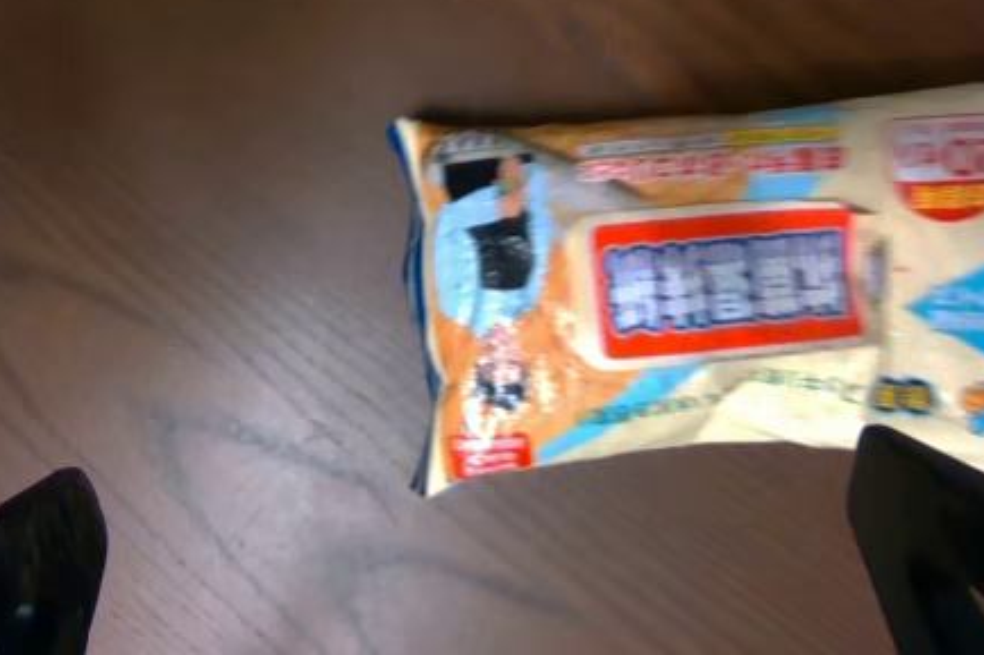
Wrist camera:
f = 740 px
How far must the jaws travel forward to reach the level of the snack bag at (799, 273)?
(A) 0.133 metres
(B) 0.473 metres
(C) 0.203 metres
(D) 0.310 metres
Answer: A
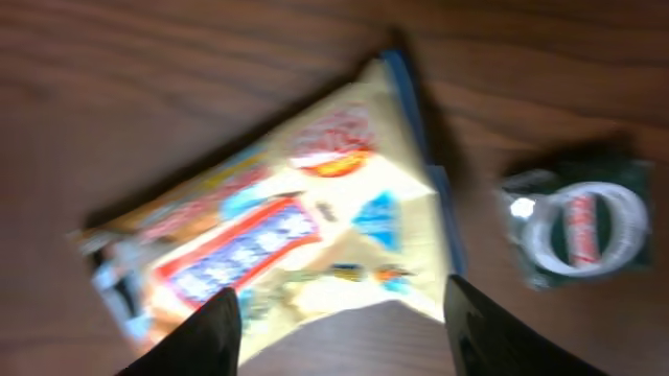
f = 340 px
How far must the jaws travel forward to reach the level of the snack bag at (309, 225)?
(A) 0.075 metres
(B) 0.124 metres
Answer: A
